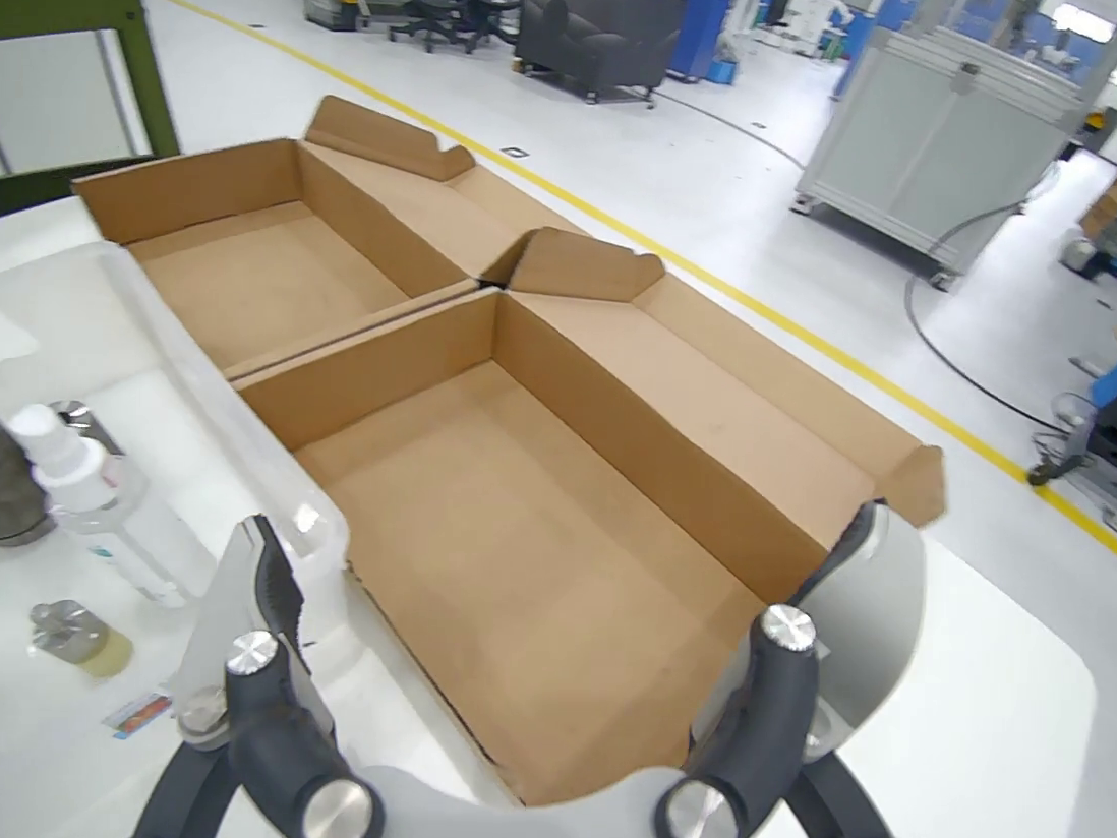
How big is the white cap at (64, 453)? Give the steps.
Physical span ~ 4.7 cm
Opposite edges: (38, 403), (93, 509)
Span in pixels = sqrt((93 - 38)**2 + (509 - 403)**2) = 119 px
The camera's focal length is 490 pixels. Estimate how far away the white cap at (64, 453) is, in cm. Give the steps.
Depth = focal length * physical span / span in pixels = 490 * 4.7 / 119 = 19.4 cm
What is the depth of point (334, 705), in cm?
26.1
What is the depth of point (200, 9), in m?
3.23
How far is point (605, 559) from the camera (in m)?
0.34
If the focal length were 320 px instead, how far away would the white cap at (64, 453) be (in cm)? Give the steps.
Depth = focal length * physical span / span in pixels = 320 * 4.7 / 119 = 12.6 cm
